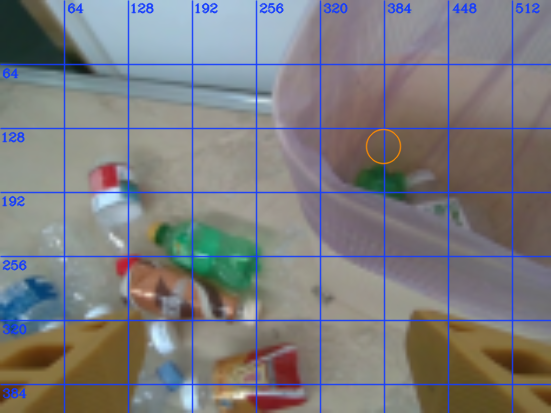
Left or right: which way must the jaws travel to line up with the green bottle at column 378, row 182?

right

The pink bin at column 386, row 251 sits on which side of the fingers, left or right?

right

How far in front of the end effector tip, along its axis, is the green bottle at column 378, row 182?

31.4 centimeters

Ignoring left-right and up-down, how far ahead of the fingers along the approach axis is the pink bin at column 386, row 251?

6.9 centimeters

